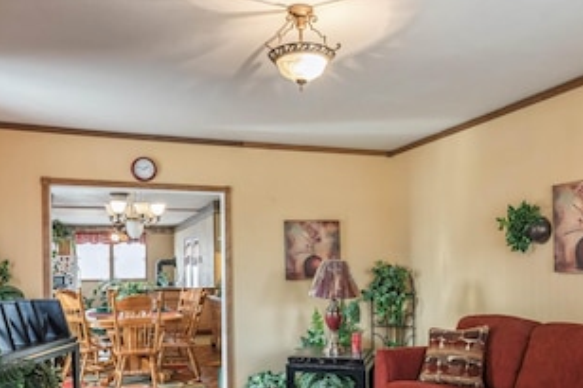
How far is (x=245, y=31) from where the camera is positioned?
3.00 meters

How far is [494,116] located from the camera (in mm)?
4485

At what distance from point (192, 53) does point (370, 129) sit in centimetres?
215

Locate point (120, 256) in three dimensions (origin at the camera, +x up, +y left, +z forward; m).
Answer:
(-1.28, 3.43, 11.34)

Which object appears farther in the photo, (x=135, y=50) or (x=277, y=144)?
(x=277, y=144)

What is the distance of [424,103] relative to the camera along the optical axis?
4.26 m

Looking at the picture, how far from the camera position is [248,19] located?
9.45 ft

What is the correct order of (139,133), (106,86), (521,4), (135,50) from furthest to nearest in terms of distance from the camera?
1. (139,133)
2. (106,86)
3. (135,50)
4. (521,4)

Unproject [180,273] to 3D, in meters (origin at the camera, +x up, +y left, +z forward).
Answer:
(-1.58, 2.16, 11.00)

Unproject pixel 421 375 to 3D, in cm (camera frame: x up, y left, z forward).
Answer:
(-124, -89, 374)

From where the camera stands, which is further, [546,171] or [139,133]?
[139,133]

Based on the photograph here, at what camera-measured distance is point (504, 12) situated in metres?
2.81

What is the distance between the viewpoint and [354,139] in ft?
17.7

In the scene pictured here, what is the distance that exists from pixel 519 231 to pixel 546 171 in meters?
0.44

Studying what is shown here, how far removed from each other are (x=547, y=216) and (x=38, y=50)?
3.32 m

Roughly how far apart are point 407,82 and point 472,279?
5.86ft

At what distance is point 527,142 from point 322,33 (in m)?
1.94

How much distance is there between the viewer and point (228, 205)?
17.4 ft

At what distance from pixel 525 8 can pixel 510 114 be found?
168cm

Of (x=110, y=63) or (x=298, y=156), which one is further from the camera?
(x=298, y=156)

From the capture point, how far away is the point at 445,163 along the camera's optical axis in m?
5.06

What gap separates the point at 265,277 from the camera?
5351mm

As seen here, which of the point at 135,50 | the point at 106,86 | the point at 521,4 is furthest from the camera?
the point at 106,86
